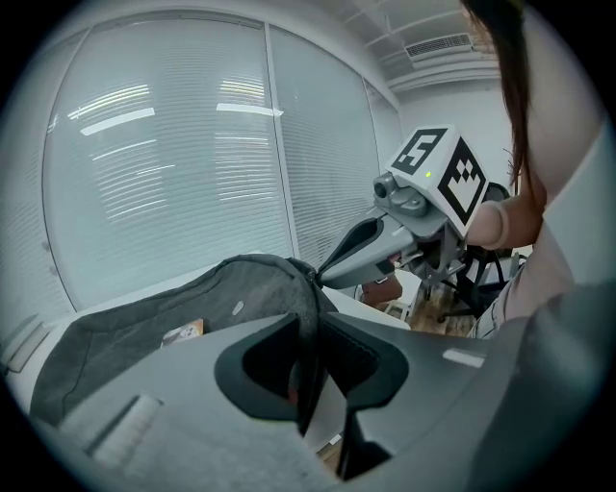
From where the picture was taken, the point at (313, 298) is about 4.5 in away.
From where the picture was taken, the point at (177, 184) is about 15.7 in away.
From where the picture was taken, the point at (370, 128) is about 42.9 in away.
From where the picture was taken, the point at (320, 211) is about 33.5 in away.
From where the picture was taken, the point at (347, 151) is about 36.9 in away.
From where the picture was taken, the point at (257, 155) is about 22.4 in away.
